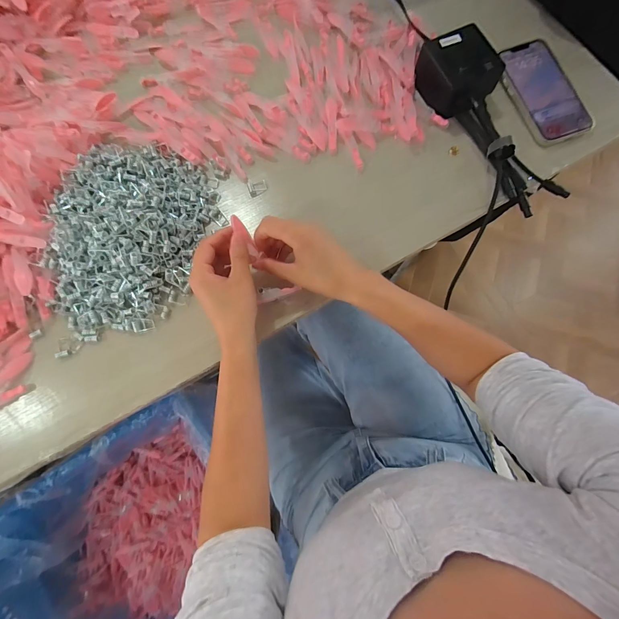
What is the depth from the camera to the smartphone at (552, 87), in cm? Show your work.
Opposite edges: (514, 46), (569, 139)
True span parallel to the image plane ≈ 13.6 cm
Span in the image = √((569 - 514)² + (139 - 46)²) = 108 px
Focal length ≈ 320 px
Depth = focal length × true span / span in the image = 320 × 13.6 / 108 = 40.3 cm
